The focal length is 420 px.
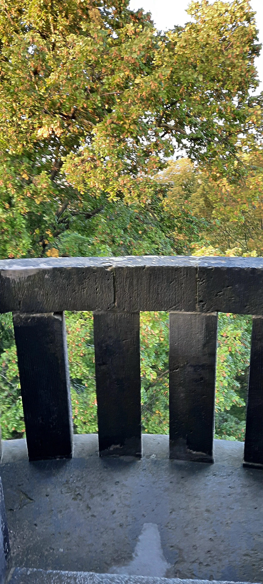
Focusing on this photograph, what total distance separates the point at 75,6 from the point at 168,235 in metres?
4.16

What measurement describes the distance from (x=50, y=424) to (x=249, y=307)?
0.71 meters

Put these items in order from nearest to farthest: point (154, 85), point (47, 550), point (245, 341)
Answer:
1. point (47, 550)
2. point (154, 85)
3. point (245, 341)

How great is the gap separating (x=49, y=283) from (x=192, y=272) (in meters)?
0.41

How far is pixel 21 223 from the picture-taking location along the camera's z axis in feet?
21.1

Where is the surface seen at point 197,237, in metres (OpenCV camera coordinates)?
(1.31, -1.08, 8.41)

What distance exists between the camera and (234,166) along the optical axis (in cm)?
718

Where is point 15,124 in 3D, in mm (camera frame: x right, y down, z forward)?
(-1820, -2638, 6625)

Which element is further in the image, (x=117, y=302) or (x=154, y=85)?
(x=154, y=85)

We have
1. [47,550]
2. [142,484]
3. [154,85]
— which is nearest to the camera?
[47,550]

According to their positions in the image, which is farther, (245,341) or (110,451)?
(245,341)

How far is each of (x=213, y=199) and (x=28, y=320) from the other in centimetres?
709

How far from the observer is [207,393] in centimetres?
127

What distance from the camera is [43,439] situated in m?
1.33

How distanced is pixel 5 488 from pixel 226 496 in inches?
24.9

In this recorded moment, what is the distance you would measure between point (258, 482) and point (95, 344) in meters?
0.63

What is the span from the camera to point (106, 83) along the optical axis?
6473 millimetres

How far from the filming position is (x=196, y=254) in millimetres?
7039

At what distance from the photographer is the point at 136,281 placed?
120 centimetres

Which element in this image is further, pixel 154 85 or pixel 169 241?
pixel 169 241

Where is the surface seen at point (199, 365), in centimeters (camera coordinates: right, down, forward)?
(20, 22, 126)

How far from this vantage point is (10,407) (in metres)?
6.36

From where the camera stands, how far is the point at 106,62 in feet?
21.0
